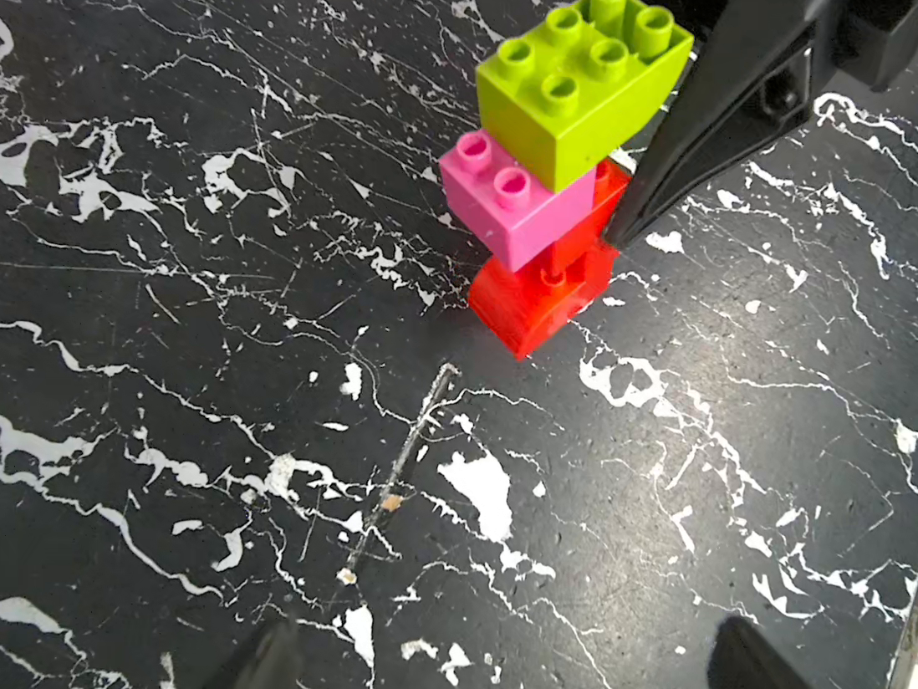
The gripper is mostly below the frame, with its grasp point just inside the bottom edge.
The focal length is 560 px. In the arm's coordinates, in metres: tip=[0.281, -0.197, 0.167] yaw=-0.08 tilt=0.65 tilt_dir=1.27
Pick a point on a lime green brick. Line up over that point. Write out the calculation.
Lime green brick: pixel (573, 84)
Spot straight below the gripper: (450, 518)
Offset right in the image ≈ 0.018 m
Offset up in the image ≈ 0.107 m
Image right, in the arm's axes = (cos(yaw), sin(yaw)) = (cos(-0.08), sin(-0.08)) = (0.997, -0.080)
Image up, in the arm's axes = (-sin(yaw), cos(yaw)) = (0.080, 0.997)
Move = offset right × image right + offset up × image up = 0.018 × (0.997, -0.080) + 0.107 × (0.080, 0.997) = (0.027, 0.105) m
Target = tip + move = (0.281, -0.197) + (0.027, 0.105) = (0.308, -0.092) m
Distance to move = √(0.027² + 0.105²) = 0.108 m
Lined up before moving (within 0.02 m)? 0.108 ≥ 0.02, so no
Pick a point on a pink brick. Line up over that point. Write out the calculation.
Pink brick: pixel (502, 203)
Spot straight below the gripper: (450, 518)
Offset right in the image ≈ 0.004 m
Offset up in the image ≈ 0.086 m
Image right, in the arm's axes = (cos(yaw), sin(yaw)) = (cos(-0.08), sin(-0.08)) = (0.997, -0.080)
Image up, in the arm's axes = (-sin(yaw), cos(yaw)) = (0.080, 0.997)
Move = offset right × image right + offset up × image up = 0.004 × (0.997, -0.080) + 0.086 × (0.080, 0.997) = (0.011, 0.085) m
Target = tip + move = (0.281, -0.197) + (0.011, 0.085) = (0.292, -0.112) m
Distance to move = √(0.011² + 0.085²) = 0.086 m
Lined up before moving (within 0.02 m)? 0.086 ≥ 0.02, so no
